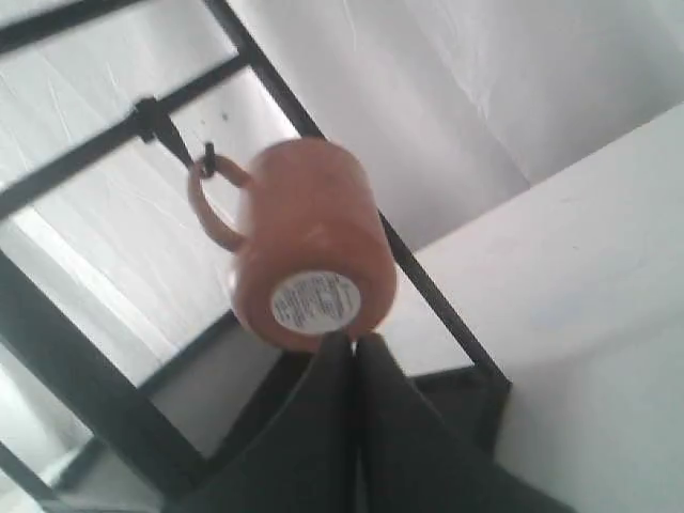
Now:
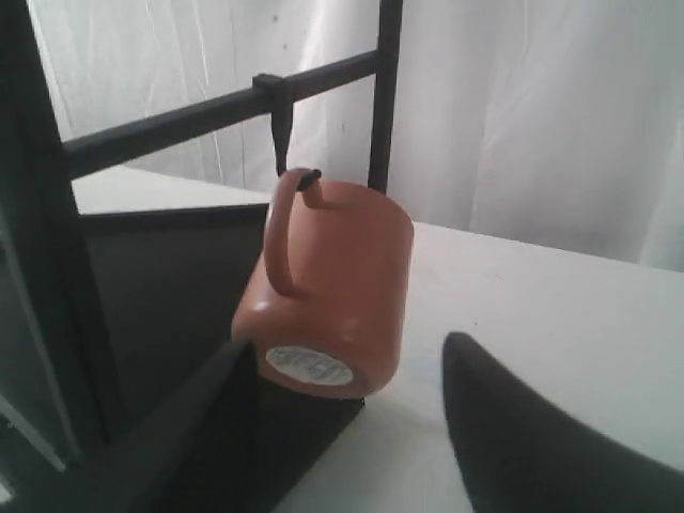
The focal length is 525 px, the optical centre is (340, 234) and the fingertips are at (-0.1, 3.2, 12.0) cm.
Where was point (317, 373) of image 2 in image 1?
[333, 309]
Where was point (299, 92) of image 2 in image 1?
[170, 103]
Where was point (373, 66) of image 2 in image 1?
[241, 61]
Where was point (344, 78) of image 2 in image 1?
[211, 80]
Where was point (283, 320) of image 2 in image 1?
[255, 266]
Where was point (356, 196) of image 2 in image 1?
[270, 153]
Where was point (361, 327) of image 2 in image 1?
[329, 229]
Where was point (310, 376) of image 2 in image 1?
[334, 319]
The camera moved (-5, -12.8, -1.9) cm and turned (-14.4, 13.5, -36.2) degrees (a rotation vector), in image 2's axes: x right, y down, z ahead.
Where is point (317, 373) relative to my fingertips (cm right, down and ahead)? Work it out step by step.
Same point in image 1: (333, 309)
Lens distortion: small
Without the rotation = (333, 309) rotated by (14.4, -13.5, 36.2) degrees = (211, 126)
Parallax in y = 126 - 373 = -247 px
Pixels from centre = 126 - 234 = -108 px
Depth = (focal length × move down - pixels from centre × move ahead) / parallax = (525 × (-12.8) - (-108) × (-1.9)) / (-247) = (-6720 - 205.2) / (-247) = -6925.2 / (-247) = 28.0 cm
Right of the camera = (x - centre x) × depth / focal length = (317 - 340) × 28.0 / 525 = -1.2 cm
Down from the camera = (y - centre y) × depth / focal length = (373 - 234) × 28.0 / 525 = 7.4 cm
Offset = (right, down, depth) - fingertips = (-1.2, 7.4, 28.0) - (-0.1, 3.2, 12.0) = (-1.1, 4.2, 16.0) cm
Between the fingers? no
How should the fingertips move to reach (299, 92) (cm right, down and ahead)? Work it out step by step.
Same point in image 1: (170, 103)
Lens distortion: small
Without the rotation = (170, 103) rotated by (14.4, -13.5, 36.2) degrees = (183, -203)
Parallax in y = -203 - 92 = -295 px
Pixels from centre = -203 - 234 = -437 px
Depth = (focal length × move down - pixels from centre × move ahead) / parallax = (525 × (-12.8) - (-437) × (-1.9)) / (-295) = (-6720 - 830.3) / (-295) = -7550.3 / (-295) = 25.6 cm
Right of the camera = (x - centre x) × depth / focal length = (299 - 340) × 25.6 / 525 = -2.0 cm
Down from the camera = (y - centre y) × depth / focal length = (92 - 234) × 25.6 / 525 = -6.9 cm
Offset = (right, down, depth) - fingertips = (-2.0, -6.9, 25.6) - (-0.1, 3.2, 12.0) = (-1.9, -10.1, 13.6) cm
Between the fingers? no
